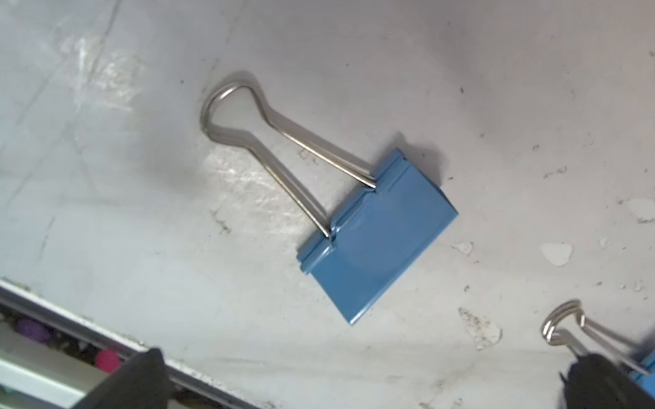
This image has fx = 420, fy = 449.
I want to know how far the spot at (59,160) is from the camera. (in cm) approximately 12.8cm
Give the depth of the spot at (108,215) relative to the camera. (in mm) approximately 138mm
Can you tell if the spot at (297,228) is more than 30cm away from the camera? nope
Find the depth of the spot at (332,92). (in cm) approximately 12.8cm
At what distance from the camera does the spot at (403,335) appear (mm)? approximately 185mm
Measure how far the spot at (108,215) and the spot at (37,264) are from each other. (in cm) approximately 2.6cm
